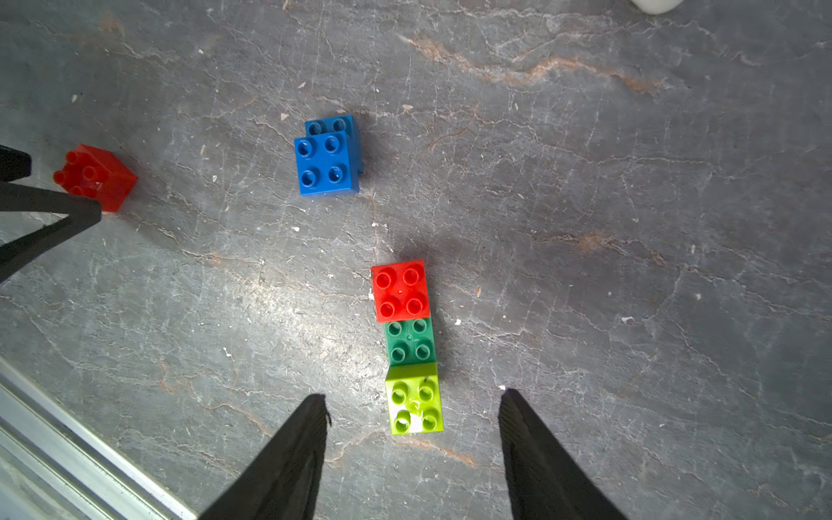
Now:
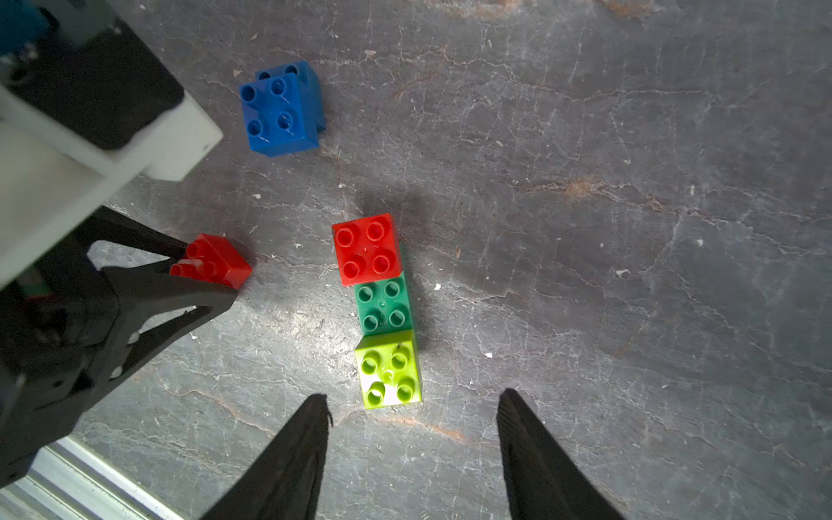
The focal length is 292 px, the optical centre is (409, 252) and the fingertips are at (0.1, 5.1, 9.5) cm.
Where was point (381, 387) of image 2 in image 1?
[407, 415]
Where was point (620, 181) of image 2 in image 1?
[628, 237]
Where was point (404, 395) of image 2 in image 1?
[429, 425]
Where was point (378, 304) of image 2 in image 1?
[406, 337]
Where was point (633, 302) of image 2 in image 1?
[636, 346]
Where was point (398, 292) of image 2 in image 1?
[425, 328]
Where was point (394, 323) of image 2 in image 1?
[420, 356]
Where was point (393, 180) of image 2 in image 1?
[422, 223]
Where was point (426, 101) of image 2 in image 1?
[456, 153]
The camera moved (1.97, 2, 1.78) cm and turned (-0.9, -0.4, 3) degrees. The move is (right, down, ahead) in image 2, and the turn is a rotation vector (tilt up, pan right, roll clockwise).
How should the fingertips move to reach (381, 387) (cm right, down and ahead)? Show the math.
Match in image 1: (407, 415)
Lens distortion: small
With the camera's turn undone = (407, 415) rotated by (0.9, 0.4, -3) degrees = (417, 409)
Disparity in x = 417 - 381 = 36 px
Pixels from centre = 417 - 409 = 8 px
Depth = (focal length * move right - pixels from centre * move ahead) / disparity = (292 * 1.97 - 8 * 1.78) / 36 = (575.24 - 14.24) / 36 = 561 / 36 = 15.6 cm
Right of the camera ~ -1.5 cm
Down from the camera ~ 6.7 cm
From the fingertips = (right, down, depth) - fingertips = (-1.5, 6.7, 15.6) - (0.1, 5.1, 9.5) = (-1.6, 1.6, 6.1) cm
Between the fingers? no
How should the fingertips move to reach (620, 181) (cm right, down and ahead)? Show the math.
Match in image 1: (628, 237)
Lens distortion: small, but non-square pixels can throw off triangulation
Depth ~ 17.7 cm
Right of the camera ~ 12.8 cm
Down from the camera ~ -4.0 cm
From the fingertips = (right, down, depth) - fingertips = (12.8, -4.0, 17.7) - (0.1, 5.1, 9.5) = (12.7, -9.1, 8.2) cm
Between the fingers? no
